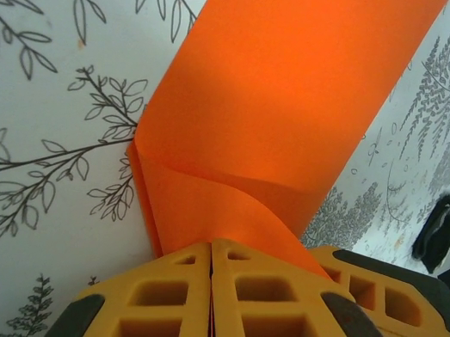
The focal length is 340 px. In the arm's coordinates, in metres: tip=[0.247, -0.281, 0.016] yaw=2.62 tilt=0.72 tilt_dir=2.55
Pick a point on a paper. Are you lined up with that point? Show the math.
Paper: at (303, 70)
Spot straight below the gripper: (195, 242)
Gap right in the picture ≈ 0.042 m
Gap up in the picture ≈ 0.041 m
Picture right, in the arm's axes = (cos(yaw), sin(yaw)) = (cos(2.62), sin(2.62)) = (-0.867, 0.498)
Picture up, in the arm's axes = (-sin(yaw), cos(yaw)) = (-0.498, -0.867)
Move = gap right × picture right + gap up × picture up = 0.042 × (-0.867, 0.498) + 0.041 × (-0.498, -0.867) = (-0.057, -0.015) m
New position = tip + move = (0.247, -0.281) + (-0.057, -0.015) = (0.190, -0.296) m
Distance to move = √((-0.057)² + (-0.015)²) = 0.059 m
Lined up (within 0.02 m)? 0.059 ≥ 0.02, so no
